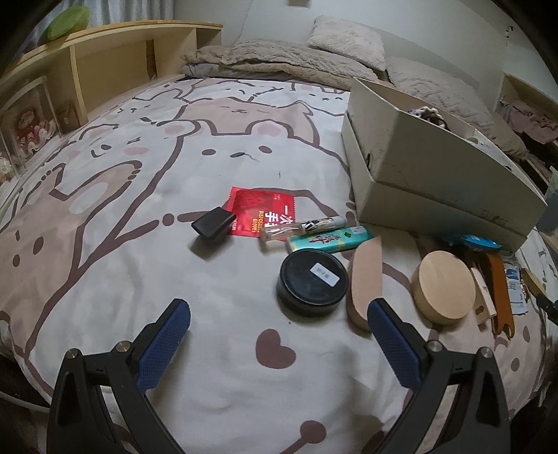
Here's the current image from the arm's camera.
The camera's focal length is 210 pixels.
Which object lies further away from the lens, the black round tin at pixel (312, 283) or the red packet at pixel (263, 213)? The red packet
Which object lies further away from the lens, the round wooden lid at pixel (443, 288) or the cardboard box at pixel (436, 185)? The cardboard box
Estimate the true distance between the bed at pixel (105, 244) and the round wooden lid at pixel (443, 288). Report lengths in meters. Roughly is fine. Roughly 0.29 meters
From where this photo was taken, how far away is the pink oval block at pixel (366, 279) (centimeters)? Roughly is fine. Roughly 14 centimeters
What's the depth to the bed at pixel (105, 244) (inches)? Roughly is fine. Roughly 6 inches
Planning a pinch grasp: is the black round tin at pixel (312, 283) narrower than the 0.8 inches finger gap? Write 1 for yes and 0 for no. 0
